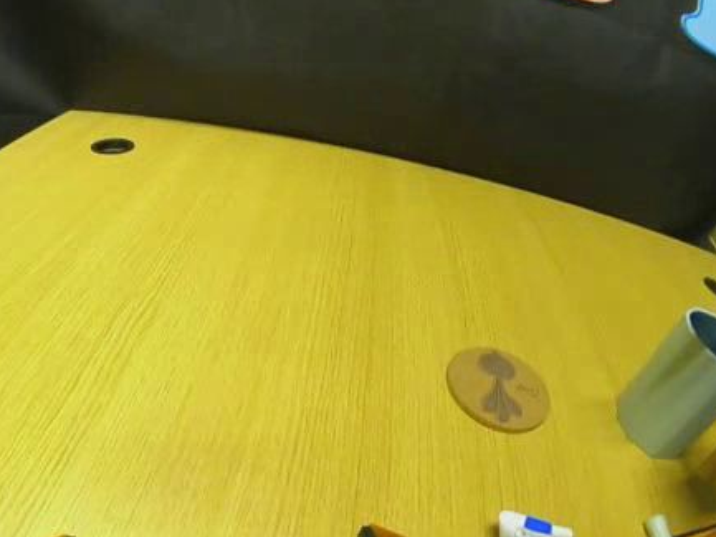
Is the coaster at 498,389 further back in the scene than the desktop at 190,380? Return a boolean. True
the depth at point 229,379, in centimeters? 31.6
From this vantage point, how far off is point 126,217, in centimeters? 45.3
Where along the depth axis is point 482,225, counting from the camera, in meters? 0.617
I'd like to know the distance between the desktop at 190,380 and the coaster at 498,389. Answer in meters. 0.217
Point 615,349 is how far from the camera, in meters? 0.462
